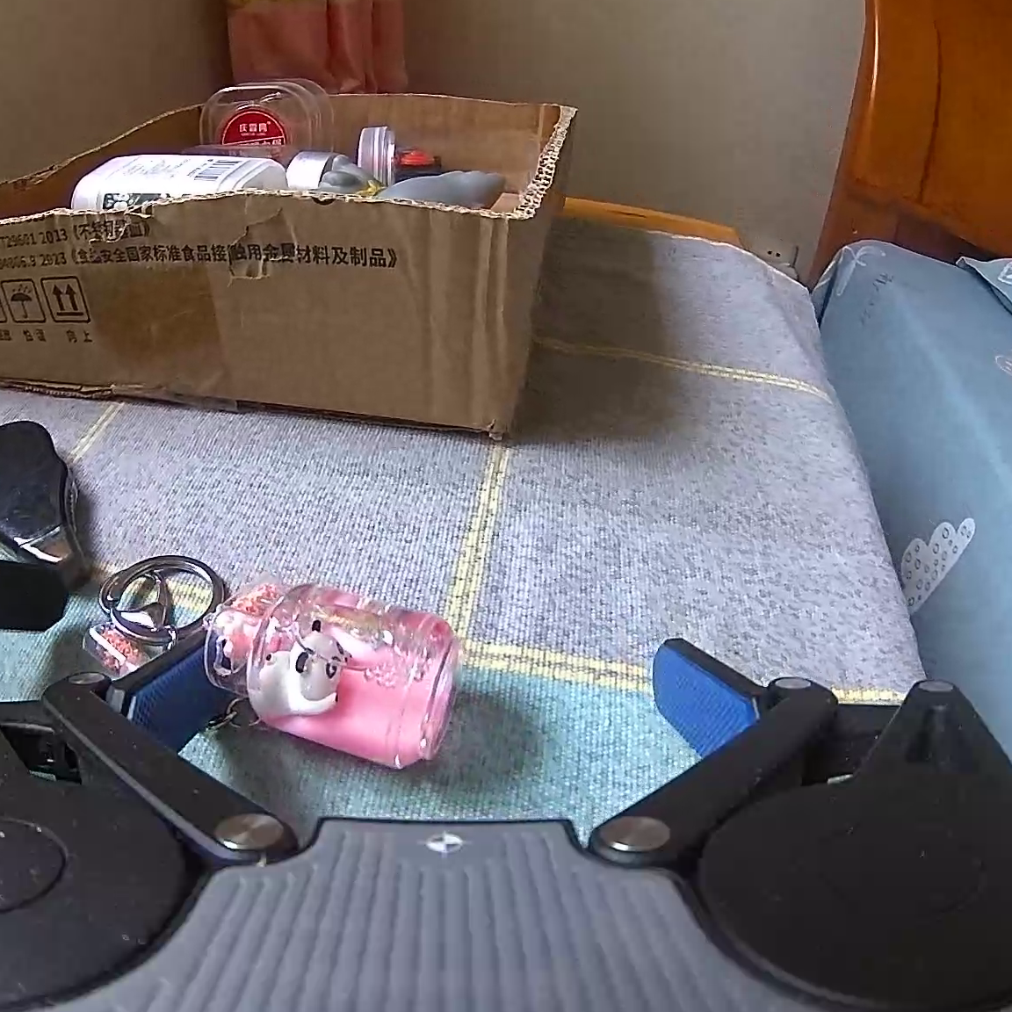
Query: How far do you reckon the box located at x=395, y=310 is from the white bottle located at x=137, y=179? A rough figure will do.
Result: About 12 centimeters.
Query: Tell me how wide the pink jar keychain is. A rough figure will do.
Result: About 3 centimeters.
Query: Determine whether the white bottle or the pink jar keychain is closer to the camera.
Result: The pink jar keychain.
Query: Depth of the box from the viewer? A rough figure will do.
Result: About 18 centimeters.
